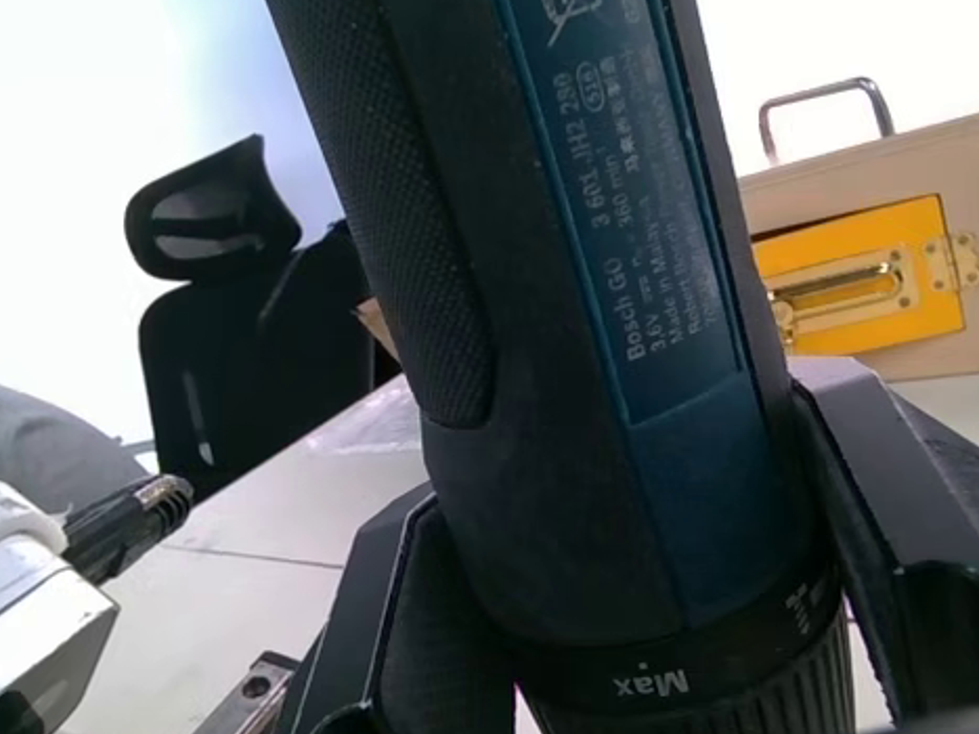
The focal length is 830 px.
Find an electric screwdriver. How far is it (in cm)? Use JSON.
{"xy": [504, 78], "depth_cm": 5.7}
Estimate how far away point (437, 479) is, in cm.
7.4
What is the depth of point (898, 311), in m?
0.41
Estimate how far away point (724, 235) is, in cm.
6.6
